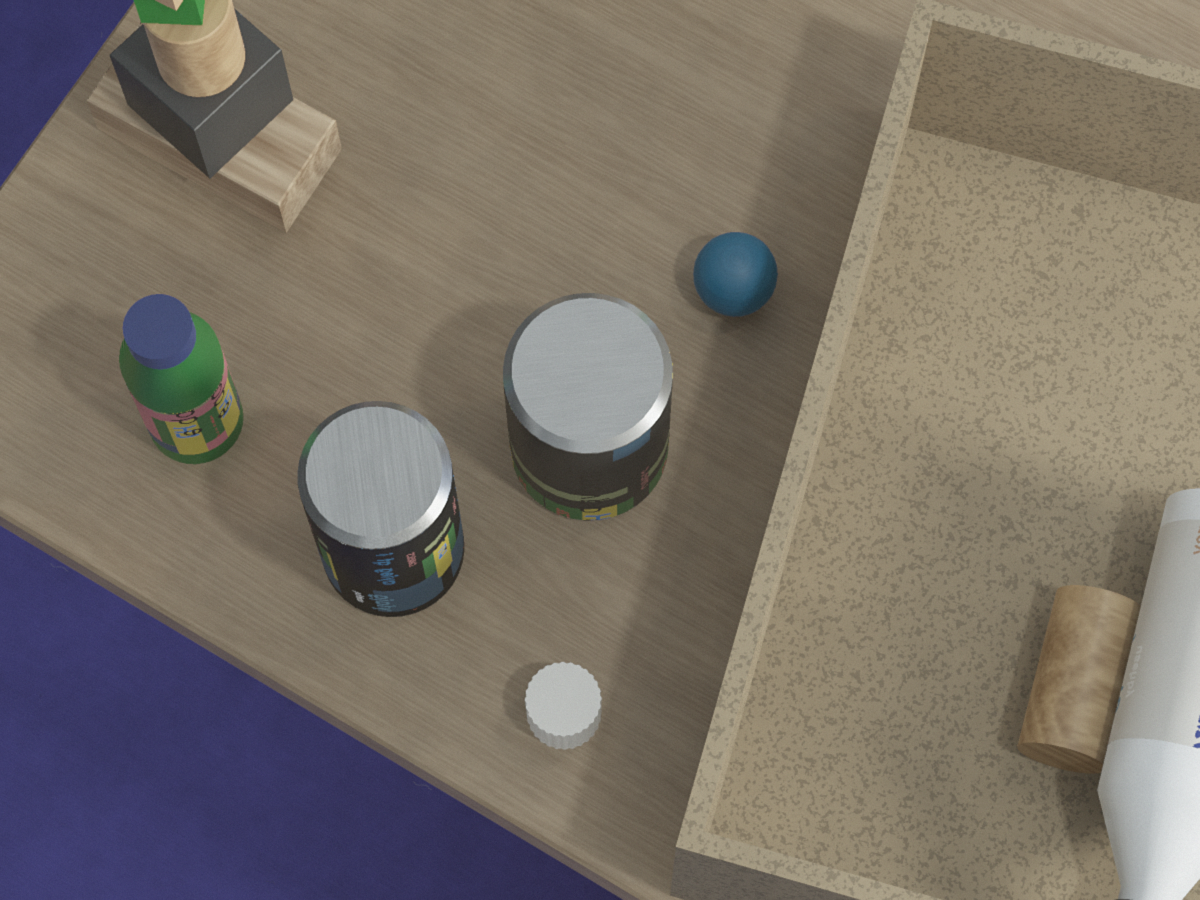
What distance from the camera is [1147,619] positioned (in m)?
1.31

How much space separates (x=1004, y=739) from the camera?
1.35 meters

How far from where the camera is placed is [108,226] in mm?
1430

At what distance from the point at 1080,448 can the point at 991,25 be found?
0.672 feet

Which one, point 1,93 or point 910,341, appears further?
point 1,93

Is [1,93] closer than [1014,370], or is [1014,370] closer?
[1014,370]

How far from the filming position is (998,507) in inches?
54.41

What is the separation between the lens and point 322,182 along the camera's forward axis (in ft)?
4.71

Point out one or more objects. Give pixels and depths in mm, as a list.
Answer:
- ball (735, 274): 1380 mm

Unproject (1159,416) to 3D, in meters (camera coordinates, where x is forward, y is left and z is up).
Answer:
(1.396, -0.263, 0.016)

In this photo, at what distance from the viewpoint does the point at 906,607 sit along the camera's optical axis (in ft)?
4.49

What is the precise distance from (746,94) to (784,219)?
0.07 m

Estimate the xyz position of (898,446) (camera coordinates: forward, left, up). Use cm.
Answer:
(139.1, -14.0, 0.2)

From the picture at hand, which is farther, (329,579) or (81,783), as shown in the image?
(81,783)

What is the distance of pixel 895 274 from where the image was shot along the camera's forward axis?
141.8 centimetres

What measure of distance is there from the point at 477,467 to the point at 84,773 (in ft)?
2.74

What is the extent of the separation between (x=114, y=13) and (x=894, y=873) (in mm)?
1234

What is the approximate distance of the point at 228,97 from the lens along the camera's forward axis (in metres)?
1.35
